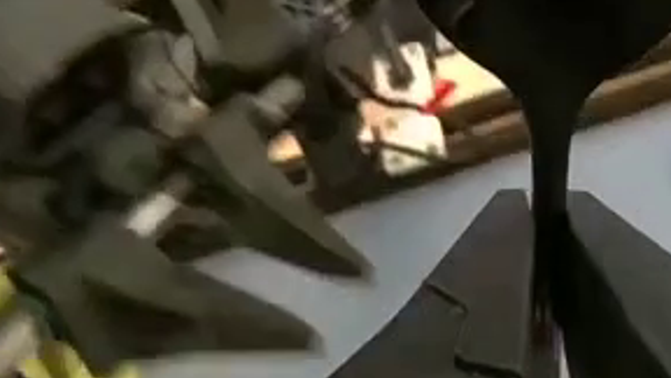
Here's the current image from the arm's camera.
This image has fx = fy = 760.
**Can you measure the point at column 185, row 281 to the point at column 78, row 115?
A: 12.6 in B: 2.7 in C: 5.8 in D: 1.2 in**
B

**If you measured from the camera, would the point at column 301, row 288 or the point at column 133, row 194 be closer?
A: the point at column 133, row 194 B: the point at column 301, row 288**
A

**what is distance between the point at column 301, row 288 and the point at column 259, row 78
A: 7.7 in B: 3.4 in C: 5.1 in D: 11.7 in**
D

